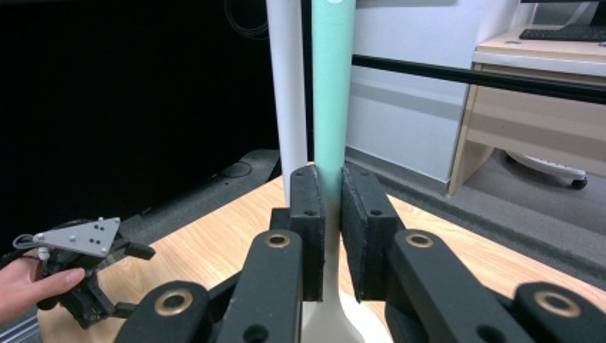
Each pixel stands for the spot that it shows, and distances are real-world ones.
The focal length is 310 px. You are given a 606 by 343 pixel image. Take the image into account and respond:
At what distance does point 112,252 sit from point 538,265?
63.3 cm

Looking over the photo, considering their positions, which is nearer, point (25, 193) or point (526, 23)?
point (25, 193)

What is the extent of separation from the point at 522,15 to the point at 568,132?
723 mm

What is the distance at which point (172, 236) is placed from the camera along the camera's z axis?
591 mm

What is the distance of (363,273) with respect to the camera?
0.264 ft

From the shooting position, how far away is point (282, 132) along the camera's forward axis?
0.678 ft

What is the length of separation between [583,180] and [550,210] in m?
0.305

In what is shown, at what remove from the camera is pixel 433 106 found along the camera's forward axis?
1.520 metres

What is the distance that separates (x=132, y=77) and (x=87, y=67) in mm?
165

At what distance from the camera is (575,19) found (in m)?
1.516

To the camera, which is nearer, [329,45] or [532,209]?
[329,45]

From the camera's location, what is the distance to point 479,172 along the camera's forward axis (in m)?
1.835

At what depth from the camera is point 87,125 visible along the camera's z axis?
4.146ft

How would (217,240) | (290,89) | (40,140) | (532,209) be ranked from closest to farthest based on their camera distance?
1. (290,89)
2. (217,240)
3. (40,140)
4. (532,209)

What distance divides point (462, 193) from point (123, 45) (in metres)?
1.766

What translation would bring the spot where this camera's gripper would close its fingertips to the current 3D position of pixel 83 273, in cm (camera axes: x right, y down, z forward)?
(-27.1, 11.6, 25.7)

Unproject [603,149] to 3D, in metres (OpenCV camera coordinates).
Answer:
(1.099, -0.079, 1.127)

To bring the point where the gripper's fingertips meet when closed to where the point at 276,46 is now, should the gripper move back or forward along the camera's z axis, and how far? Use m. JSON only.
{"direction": "forward", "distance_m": 0.065}

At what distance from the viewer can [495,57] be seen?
3.996 ft

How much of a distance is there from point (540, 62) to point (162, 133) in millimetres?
1613

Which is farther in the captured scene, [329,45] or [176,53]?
[176,53]

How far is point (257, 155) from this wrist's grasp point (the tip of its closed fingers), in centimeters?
208.0

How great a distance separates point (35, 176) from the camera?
1.194 metres

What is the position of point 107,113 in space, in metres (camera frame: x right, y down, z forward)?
(-0.820, -0.243, 1.302)

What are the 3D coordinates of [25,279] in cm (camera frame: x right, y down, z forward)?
(-31.6, 12.3, 35.2)

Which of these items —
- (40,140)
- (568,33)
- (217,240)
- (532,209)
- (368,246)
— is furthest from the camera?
(532,209)

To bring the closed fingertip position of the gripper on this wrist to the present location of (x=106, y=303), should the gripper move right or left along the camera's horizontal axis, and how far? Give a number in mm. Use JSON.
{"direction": "left", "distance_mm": 251}
